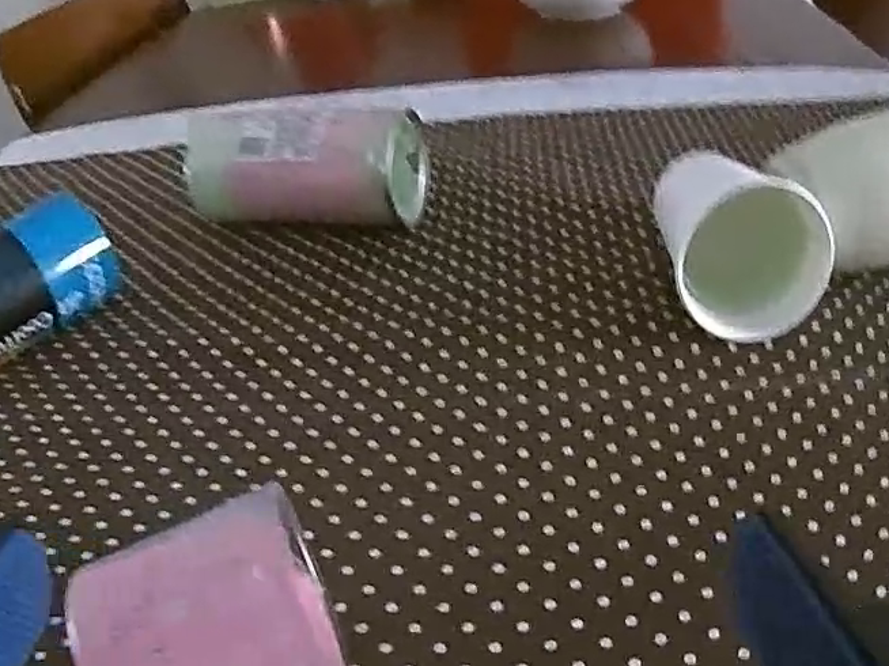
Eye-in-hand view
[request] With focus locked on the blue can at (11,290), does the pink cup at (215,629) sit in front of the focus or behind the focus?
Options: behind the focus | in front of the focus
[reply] in front of the focus
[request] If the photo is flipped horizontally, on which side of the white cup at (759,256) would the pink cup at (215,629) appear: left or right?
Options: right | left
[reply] right
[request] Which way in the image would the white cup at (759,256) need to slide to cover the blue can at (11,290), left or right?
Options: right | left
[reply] left
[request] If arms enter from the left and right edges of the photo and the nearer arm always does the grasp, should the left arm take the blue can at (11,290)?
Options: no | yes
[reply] yes
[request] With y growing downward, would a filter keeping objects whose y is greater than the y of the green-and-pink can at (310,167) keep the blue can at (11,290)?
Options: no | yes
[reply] yes
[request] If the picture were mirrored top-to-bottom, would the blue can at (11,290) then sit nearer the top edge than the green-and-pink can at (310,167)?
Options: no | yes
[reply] yes
